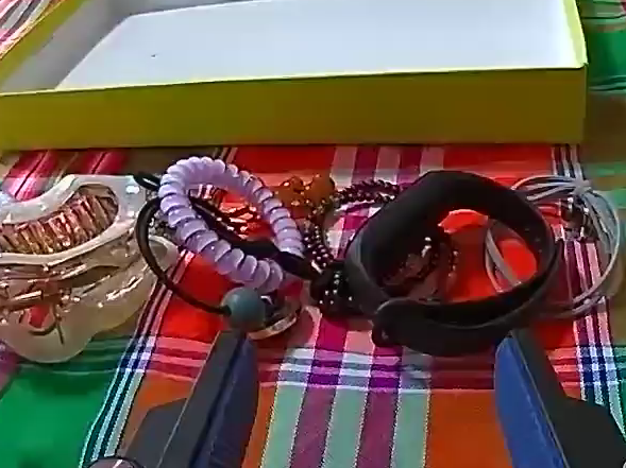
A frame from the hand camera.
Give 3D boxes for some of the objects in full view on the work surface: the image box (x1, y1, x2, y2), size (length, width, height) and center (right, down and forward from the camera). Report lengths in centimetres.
- black wristband: [344, 171, 559, 356], [5.8, 5.6, 2.3], [4.1, 1.1, 18.8] cm
- purple coil hair tie: [157, 156, 304, 294], [4.7, 3.8, 3.4], [-2.6, -0.4, 21.2] cm

